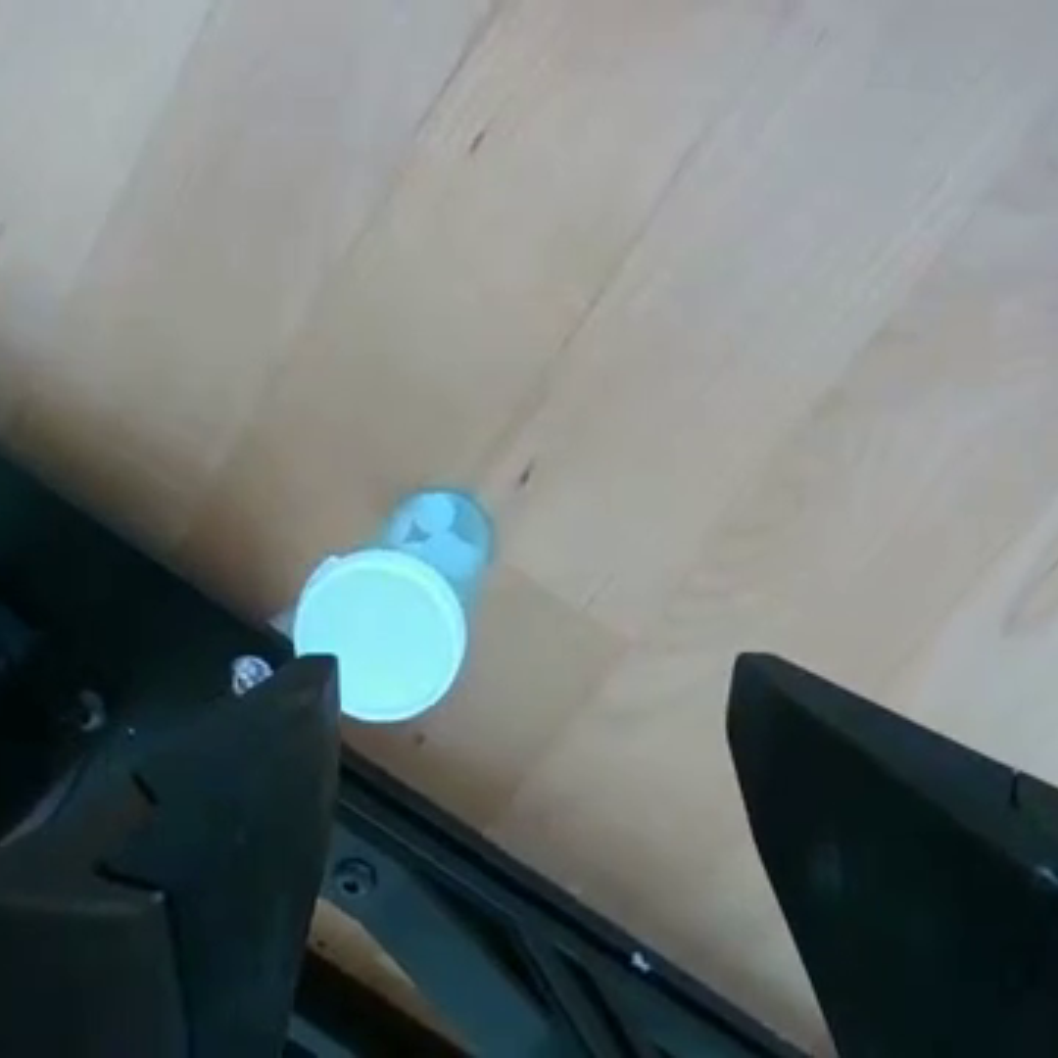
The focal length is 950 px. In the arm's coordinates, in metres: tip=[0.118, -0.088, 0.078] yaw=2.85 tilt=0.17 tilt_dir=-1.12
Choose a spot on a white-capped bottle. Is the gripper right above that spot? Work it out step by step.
White-capped bottle: pixel (374, 636)
Spot straight below the gripper: (546, 530)
Offset right in the picture ≈ -0.026 m
Offset up in the picture ≈ -0.005 m
Picture right, in the arm's axes = (cos(yaw), sin(yaw)) = (cos(2.85), sin(2.85)) = (-0.958, 0.287)
Picture up, in the arm's axes = (-sin(yaw), cos(yaw)) = (-0.287, -0.958)
Move = offset right · picture right + offset up · picture up = -0.026 · (-0.958, 0.287) + (-0.005) · (-0.287, -0.958) = (0.026, -0.003) m
Target = tip + move = (0.118, -0.088) + (0.026, -0.003) = (0.144, -0.091) m
Distance to move = √(0.026² + (-0.003)²) = 0.026 m
Lined up (within 0.02 m)? 0.026 ≥ 0.02, so no
